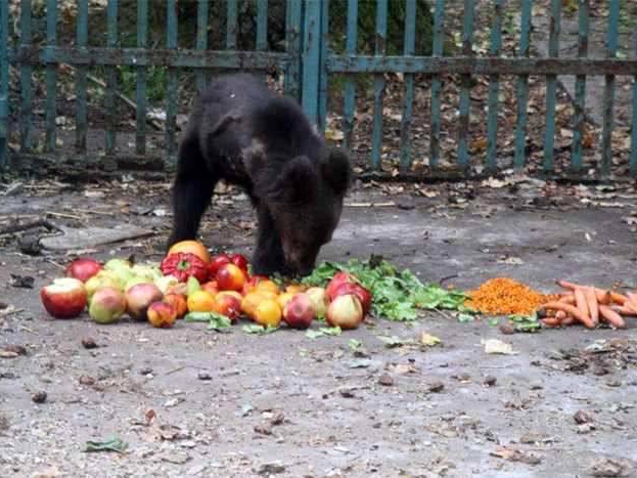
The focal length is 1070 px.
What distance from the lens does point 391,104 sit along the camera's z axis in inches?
513

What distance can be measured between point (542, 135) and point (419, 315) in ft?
20.1

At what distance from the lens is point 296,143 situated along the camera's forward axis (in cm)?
691

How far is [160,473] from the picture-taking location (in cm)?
414

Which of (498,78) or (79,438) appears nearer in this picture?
(79,438)

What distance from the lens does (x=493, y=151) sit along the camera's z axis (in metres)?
10.7

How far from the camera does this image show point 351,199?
10.1 m

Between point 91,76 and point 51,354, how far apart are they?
24.8 feet

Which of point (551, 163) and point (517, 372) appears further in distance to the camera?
point (551, 163)

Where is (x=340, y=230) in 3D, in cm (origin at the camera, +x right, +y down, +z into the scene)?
(19, -7, 884)

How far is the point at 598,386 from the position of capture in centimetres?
529

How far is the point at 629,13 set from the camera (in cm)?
1593

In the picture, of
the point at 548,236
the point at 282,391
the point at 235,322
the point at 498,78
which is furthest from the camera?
the point at 498,78

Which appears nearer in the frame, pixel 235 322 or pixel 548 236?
pixel 235 322

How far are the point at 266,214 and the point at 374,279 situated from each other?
85 centimetres

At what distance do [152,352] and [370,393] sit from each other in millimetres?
1243

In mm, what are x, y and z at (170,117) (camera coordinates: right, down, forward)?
(-1456, -1195, 10518)

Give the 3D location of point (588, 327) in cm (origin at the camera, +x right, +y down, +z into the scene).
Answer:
(160, 52, 630)

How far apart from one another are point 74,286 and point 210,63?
4.61m

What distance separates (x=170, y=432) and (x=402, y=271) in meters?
3.07

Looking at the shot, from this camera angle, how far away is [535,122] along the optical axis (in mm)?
12595

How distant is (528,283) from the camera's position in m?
7.32

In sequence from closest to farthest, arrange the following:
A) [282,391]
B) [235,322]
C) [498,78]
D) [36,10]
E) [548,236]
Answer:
[282,391] < [235,322] < [548,236] < [498,78] < [36,10]
